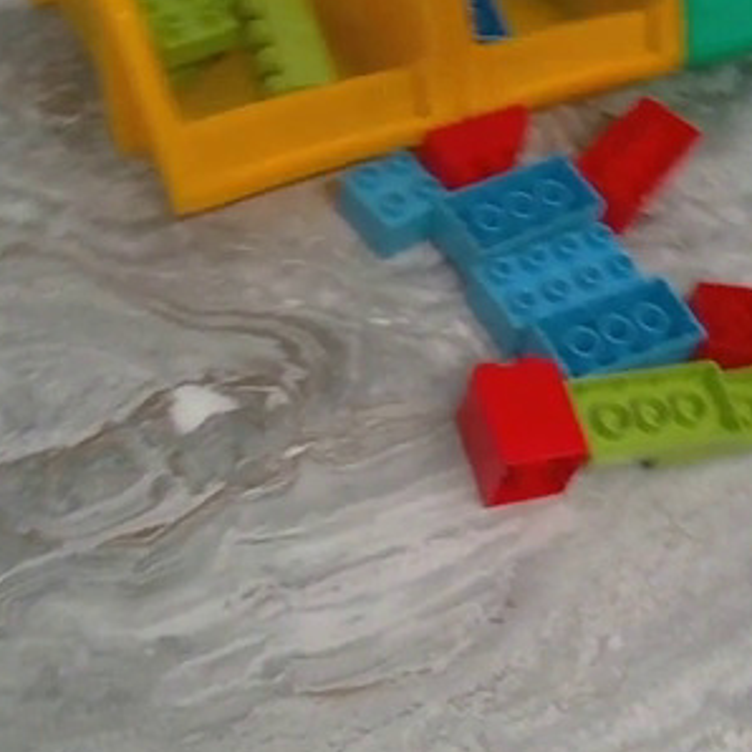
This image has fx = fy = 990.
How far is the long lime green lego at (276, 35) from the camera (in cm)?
40.7
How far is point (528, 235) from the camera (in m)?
0.384
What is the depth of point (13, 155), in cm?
37.3
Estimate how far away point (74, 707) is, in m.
0.288
